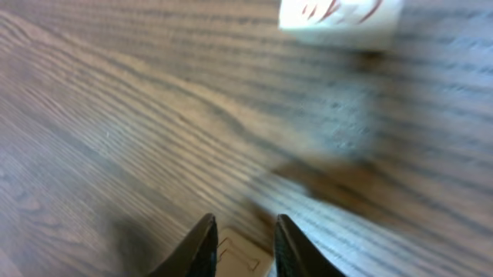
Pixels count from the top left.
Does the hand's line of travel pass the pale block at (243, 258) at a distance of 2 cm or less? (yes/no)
no
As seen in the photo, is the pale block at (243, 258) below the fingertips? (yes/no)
Yes.
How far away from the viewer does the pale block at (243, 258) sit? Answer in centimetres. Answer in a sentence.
The depth of the pale block at (243, 258) is 12.6 cm.
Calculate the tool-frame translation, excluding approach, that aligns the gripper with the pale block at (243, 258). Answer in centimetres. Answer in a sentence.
The alignment correction needed for the pale block at (243, 258) in the gripper's frame is 0.1 cm to the left and 3.7 cm down.
